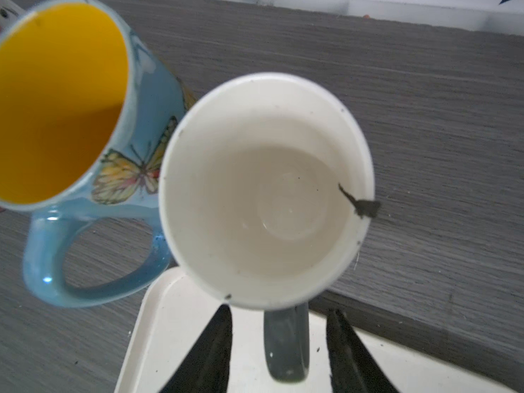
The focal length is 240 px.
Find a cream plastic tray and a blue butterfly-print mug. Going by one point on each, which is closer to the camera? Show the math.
Cream plastic tray: pixel (177, 311), depth: about 18.2 cm
Blue butterfly-print mug: pixel (76, 107), depth: about 12.1 cm
Compare the depths: 12.1 < 18.2
Closer to the camera: blue butterfly-print mug
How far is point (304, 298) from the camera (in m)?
0.077
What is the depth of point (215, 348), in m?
0.080
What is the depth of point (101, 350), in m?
0.193
